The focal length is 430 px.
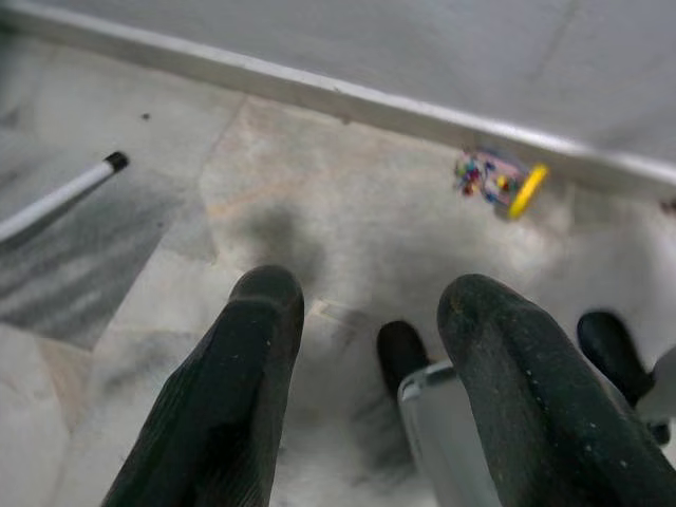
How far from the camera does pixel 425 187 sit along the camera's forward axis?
672 mm

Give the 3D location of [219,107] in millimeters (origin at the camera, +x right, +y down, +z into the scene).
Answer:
(-206, -245, 725)

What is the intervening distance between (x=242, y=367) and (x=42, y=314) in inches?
31.16

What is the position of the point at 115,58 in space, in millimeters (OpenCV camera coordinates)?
(-420, -361, 796)

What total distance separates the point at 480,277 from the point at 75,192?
2.456ft

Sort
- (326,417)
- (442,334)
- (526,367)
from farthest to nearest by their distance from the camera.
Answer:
(326,417), (442,334), (526,367)

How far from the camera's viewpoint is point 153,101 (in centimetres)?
75.3

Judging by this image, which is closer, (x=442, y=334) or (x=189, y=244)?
(x=442, y=334)

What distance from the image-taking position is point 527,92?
49.9 centimetres

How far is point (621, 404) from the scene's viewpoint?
0.06 m

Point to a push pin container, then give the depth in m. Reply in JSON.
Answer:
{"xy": [495, 180], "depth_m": 0.656}

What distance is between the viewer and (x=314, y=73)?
61.5 cm

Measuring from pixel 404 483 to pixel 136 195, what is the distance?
613 millimetres

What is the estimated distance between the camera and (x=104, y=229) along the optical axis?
0.71 meters

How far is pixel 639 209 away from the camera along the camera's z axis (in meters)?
0.65

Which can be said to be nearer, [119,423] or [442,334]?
[442,334]

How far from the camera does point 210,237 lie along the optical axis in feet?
2.26

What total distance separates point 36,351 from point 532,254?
799mm
